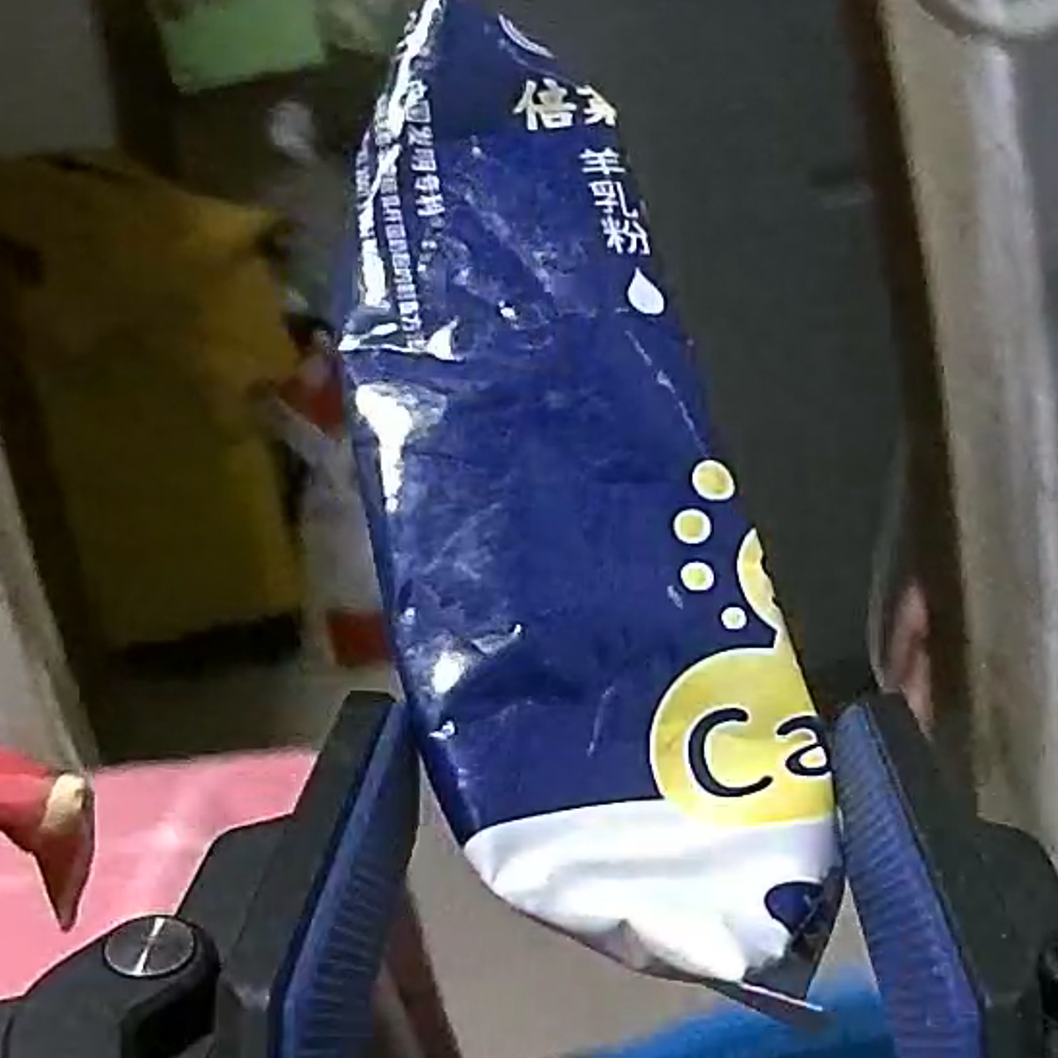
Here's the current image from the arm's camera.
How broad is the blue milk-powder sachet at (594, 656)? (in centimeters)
around 4.1 centimeters
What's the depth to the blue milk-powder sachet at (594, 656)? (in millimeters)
around 124 millimeters
